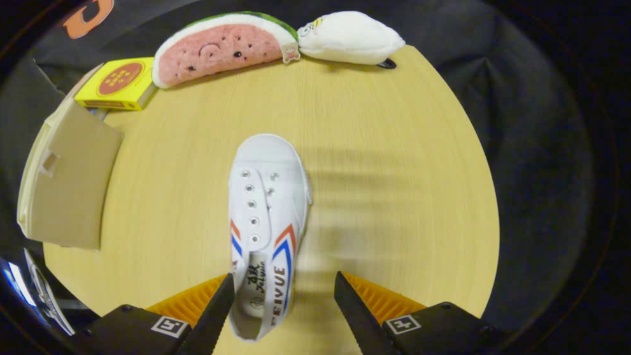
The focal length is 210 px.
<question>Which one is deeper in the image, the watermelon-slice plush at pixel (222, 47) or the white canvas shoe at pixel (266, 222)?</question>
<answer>watermelon-slice plush</answer>
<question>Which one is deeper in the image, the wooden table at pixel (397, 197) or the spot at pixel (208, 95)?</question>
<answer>spot at pixel (208, 95)</answer>
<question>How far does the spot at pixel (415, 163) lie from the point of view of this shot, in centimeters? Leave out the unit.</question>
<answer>25.2</answer>
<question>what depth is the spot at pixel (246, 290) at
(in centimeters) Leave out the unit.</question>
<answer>14.9</answer>
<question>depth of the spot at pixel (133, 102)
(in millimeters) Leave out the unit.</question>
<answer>267</answer>
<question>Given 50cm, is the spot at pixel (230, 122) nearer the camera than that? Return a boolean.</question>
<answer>true</answer>
